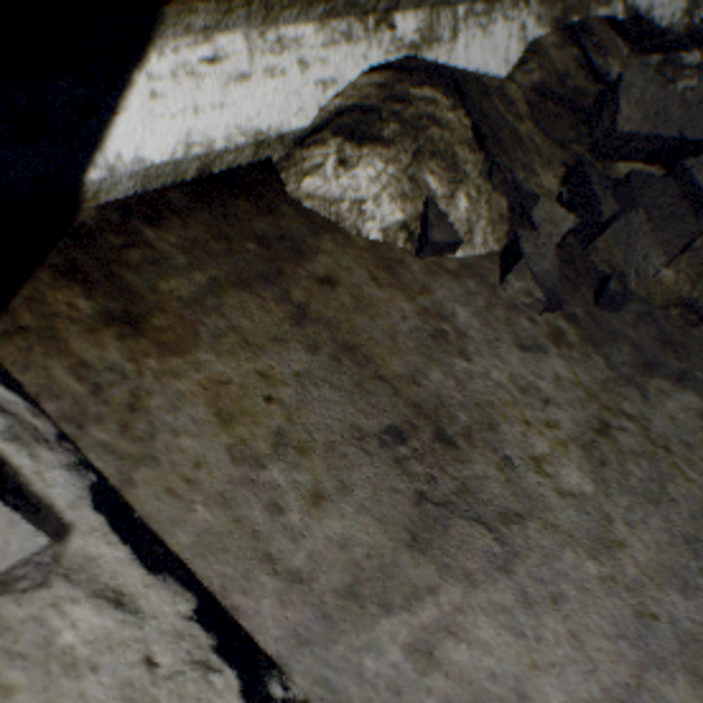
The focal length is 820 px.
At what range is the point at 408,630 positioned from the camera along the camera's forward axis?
2.45 ft

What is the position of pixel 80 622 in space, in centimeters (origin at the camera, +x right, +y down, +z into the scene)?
(-21, 21, 58)

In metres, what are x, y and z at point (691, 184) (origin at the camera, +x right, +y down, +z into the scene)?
(0.56, -0.25, 1.51)

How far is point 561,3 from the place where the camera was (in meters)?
1.86

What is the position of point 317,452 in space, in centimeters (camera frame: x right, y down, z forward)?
(-4, 11, 86)

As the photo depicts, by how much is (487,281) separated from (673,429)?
336 millimetres

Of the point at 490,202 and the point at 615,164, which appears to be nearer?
the point at 490,202

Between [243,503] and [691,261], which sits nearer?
[243,503]

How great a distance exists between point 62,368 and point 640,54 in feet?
5.58

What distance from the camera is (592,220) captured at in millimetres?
1417

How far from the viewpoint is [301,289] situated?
41.2 inches

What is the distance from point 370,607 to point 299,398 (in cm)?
26

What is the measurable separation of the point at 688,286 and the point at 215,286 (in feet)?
2.89

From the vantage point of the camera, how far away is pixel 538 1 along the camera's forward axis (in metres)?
1.77

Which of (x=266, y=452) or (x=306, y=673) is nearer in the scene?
(x=306, y=673)

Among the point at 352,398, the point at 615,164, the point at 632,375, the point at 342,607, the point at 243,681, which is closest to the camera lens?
the point at 243,681

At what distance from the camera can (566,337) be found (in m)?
1.24

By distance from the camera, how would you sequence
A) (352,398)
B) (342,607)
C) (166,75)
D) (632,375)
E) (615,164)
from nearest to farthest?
1. (342,607)
2. (352,398)
3. (166,75)
4. (632,375)
5. (615,164)

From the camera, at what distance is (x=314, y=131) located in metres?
1.25

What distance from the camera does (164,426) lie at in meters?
0.79

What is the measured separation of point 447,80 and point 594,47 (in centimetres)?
76

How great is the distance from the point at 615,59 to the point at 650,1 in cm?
36

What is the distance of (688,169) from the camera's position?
1.54m
